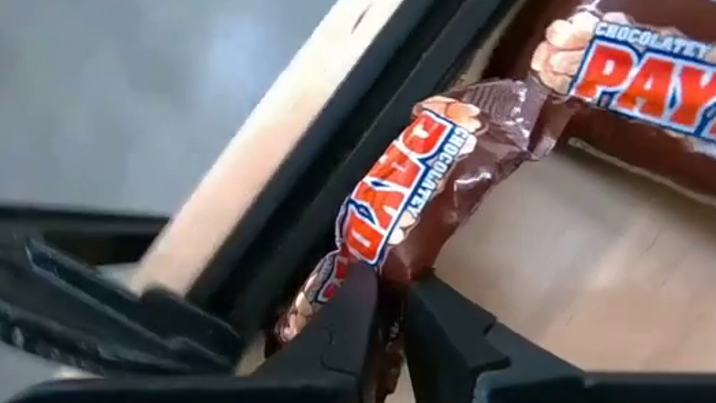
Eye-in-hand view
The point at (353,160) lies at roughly 10.7 cm from the camera.
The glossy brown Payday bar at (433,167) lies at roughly 9.6 cm from the camera.
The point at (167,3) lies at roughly 115.4 cm from the camera.
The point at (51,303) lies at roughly 9.3 cm from the camera.
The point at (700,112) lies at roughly 9.2 cm from the camera.
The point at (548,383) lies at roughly 4.2 cm from the camera.
